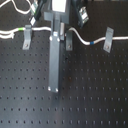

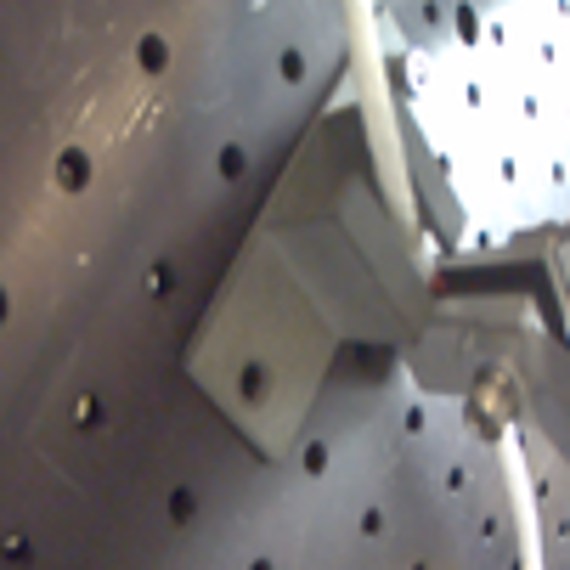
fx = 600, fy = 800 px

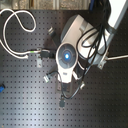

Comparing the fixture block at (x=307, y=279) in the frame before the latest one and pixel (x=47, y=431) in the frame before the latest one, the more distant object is the fixture block at (x=307, y=279) in the frame before the latest one.
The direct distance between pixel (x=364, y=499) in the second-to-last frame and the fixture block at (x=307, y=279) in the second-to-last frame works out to 4.7 centimetres.
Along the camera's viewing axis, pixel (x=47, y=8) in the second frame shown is 9.9 centimetres out.
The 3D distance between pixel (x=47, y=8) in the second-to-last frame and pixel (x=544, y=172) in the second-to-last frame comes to 16.4 centimetres.
